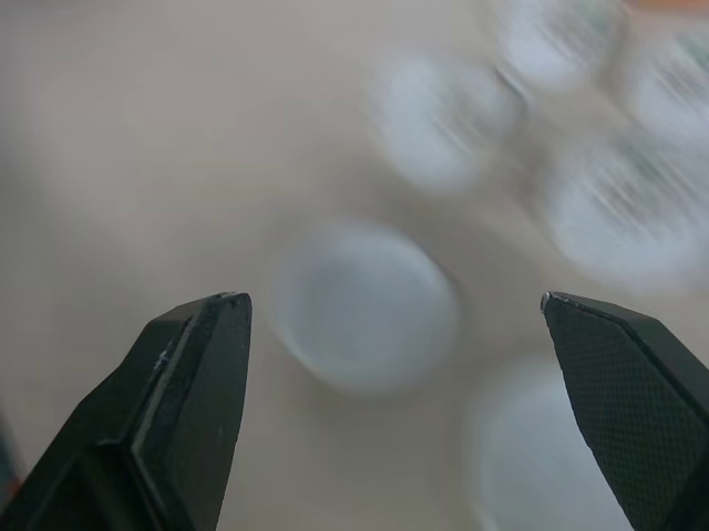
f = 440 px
(1) Distance of the spot at pixel (680,74) from the lens (cm)? Reply in plain English.
Solution: That's 21.9 cm.
(2) Which is further off, the spot at pixel (451,123) or the spot at pixel (599,20)? Reply in plain English.
Solution: Looks like the spot at pixel (599,20).
(3) Which is the closer of the two, the spot at pixel (493,137) or the spot at pixel (492,426)? Reply in plain English.
Solution: That would be the spot at pixel (492,426).
(4) Identify the one closer to the camera: the spot at pixel (462,493) or the spot at pixel (553,215). Reply in plain English.
Solution: The spot at pixel (462,493), it seems.
(5) Not the pixel distance, the real one: how far is the spot at pixel (493,137) from the spot at pixel (451,123) (cm)? Reply in plain English.
Solution: Somewhere around 2.3 cm.
(6) Distance of the spot at pixel (462,493) relative to the spot at pixel (553,215) (cm)? Reply in plain English.
Solution: About 12.5 cm apart.
